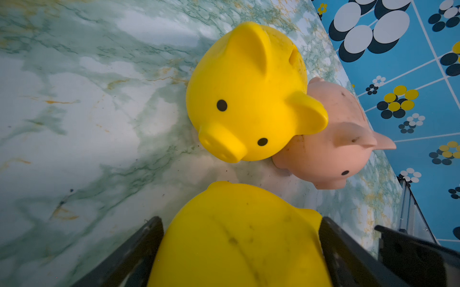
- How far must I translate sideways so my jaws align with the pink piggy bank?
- 86 millimetres to the right.
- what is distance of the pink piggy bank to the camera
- 159 millimetres.
